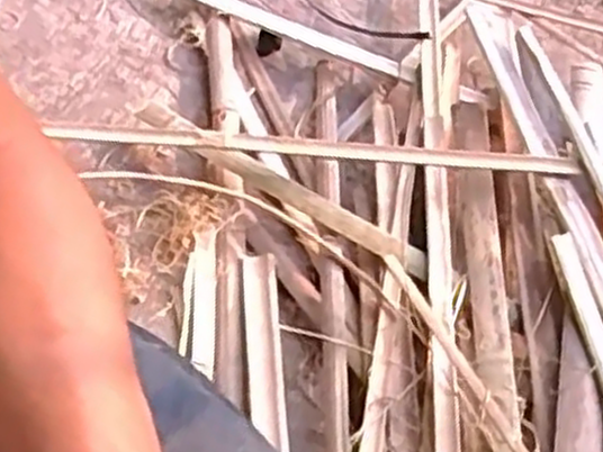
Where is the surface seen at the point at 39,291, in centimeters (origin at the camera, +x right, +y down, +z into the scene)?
(-10.1, 2.5, 35.8)

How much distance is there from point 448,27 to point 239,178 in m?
0.311

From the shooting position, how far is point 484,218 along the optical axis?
30.79 inches

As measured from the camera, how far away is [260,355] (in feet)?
2.651

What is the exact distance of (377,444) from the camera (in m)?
0.717

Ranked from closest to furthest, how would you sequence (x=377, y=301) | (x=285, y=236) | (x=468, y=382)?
(x=468, y=382)
(x=377, y=301)
(x=285, y=236)

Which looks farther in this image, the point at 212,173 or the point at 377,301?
the point at 212,173

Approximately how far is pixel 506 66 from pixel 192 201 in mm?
332

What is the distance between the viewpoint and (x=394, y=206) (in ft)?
2.755

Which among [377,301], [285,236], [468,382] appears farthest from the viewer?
[285,236]

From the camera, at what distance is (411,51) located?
3.034 ft

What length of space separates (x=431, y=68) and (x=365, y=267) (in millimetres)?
242

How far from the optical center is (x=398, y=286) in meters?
0.763

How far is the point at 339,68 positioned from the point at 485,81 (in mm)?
166

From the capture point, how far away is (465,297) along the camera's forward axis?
0.771 meters

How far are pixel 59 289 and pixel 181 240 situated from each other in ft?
1.589

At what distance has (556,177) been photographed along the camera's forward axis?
0.772 m

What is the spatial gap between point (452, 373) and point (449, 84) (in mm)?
321

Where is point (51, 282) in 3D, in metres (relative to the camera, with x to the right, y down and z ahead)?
(-0.098, 0.022, 0.364)

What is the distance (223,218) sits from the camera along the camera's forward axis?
85.4cm

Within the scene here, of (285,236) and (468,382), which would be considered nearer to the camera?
(468,382)

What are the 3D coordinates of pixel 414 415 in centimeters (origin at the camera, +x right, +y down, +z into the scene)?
(9.3, 15.4, 71.9)
